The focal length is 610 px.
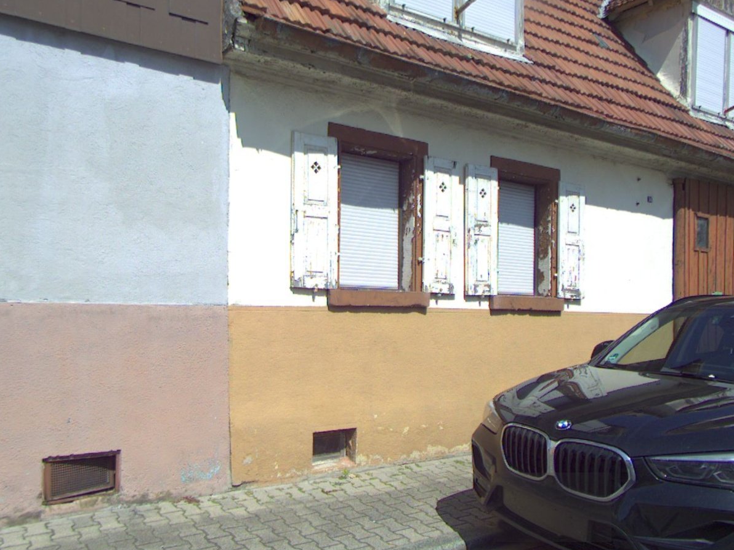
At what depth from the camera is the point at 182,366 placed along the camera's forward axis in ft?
14.0

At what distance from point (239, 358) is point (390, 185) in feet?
7.43

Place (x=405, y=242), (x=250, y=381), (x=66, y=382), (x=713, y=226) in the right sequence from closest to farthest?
(x=66, y=382) → (x=250, y=381) → (x=405, y=242) → (x=713, y=226)

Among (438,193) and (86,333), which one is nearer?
(86,333)

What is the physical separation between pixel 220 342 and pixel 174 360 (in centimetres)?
37

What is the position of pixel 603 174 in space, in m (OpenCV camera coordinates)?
(2.73, -1.12, 7.51)

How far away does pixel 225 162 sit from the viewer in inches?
180

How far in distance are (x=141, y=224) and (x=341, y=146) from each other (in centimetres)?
199

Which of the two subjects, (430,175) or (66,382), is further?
(430,175)

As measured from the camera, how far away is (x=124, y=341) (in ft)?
13.3

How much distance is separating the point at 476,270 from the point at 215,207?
278cm

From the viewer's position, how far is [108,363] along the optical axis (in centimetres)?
395

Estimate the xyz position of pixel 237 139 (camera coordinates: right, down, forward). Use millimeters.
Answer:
(-1007, -1003, 4631)

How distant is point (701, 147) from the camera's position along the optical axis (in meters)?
7.81

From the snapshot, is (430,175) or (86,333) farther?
(430,175)

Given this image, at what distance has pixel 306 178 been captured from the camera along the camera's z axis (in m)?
4.97

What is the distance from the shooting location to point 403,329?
18.3 feet

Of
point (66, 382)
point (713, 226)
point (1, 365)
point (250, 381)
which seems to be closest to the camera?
point (1, 365)

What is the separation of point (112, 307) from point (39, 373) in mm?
629

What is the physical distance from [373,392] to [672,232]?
503cm

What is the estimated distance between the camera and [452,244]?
600cm

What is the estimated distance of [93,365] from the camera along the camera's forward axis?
3.89 metres

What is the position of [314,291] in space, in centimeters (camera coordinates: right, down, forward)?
(-44, 14, 503)
